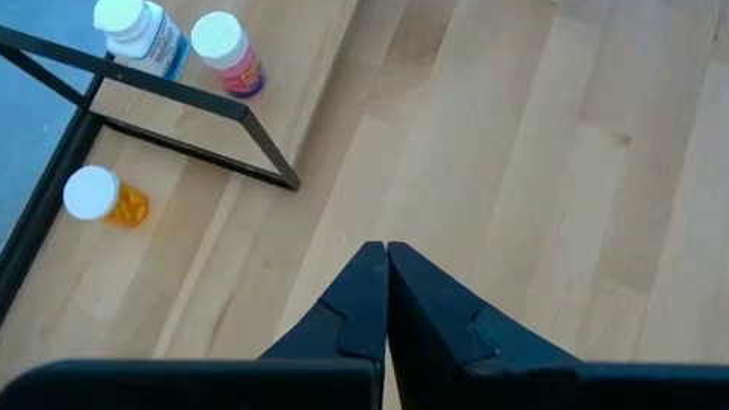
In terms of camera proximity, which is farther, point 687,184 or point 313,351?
point 687,184

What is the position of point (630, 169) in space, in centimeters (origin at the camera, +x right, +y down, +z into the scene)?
(23.4, -3.2, 44.3)

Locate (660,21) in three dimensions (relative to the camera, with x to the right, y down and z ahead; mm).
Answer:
(283, -176, 475)

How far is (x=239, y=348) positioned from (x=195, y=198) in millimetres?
143

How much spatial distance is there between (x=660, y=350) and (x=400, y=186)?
0.248 metres

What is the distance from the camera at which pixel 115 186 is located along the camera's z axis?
391 mm

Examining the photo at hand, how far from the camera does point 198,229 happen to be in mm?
443

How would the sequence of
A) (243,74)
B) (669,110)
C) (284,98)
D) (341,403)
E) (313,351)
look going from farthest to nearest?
(669,110) → (284,98) → (243,74) → (313,351) → (341,403)

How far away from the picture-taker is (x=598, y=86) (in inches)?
18.18

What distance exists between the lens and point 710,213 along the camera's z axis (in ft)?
1.416

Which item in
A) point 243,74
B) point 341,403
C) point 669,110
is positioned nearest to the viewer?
point 341,403

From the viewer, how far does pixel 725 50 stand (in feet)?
1.527

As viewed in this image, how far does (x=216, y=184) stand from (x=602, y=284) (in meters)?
0.350

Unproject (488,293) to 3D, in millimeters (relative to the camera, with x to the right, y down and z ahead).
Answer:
(104, 74, 423)

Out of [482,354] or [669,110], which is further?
[669,110]

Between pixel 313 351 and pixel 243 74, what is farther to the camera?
pixel 243 74

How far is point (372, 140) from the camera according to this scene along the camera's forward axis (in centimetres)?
45.7

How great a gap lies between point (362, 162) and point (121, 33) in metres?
0.225

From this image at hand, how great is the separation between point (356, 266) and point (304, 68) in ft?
1.180

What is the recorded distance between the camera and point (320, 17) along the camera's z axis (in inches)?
17.09

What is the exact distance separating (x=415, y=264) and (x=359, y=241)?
341 millimetres

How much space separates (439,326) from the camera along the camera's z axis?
0.227ft

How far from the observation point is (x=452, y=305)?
0.251 feet
